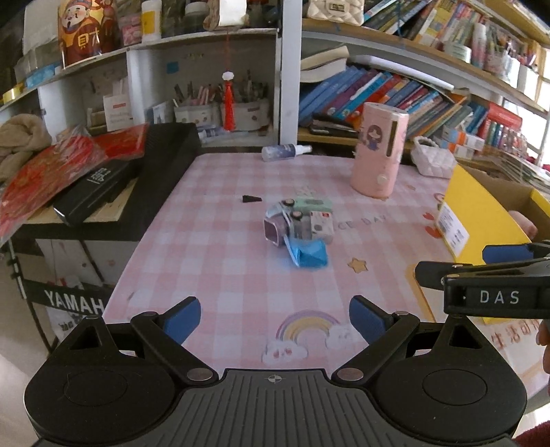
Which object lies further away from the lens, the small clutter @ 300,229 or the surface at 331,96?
Farther: the surface at 331,96
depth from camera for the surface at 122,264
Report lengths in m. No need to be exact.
That's 0.94 m.
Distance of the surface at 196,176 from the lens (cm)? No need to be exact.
Its depth is about 48 cm.
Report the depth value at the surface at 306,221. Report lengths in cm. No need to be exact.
It's 31 cm away.
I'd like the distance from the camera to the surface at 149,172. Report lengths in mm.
Roughly 421 mm from the viewpoint.
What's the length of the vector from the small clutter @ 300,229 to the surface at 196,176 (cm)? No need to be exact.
Roughly 28 cm in a straight line.
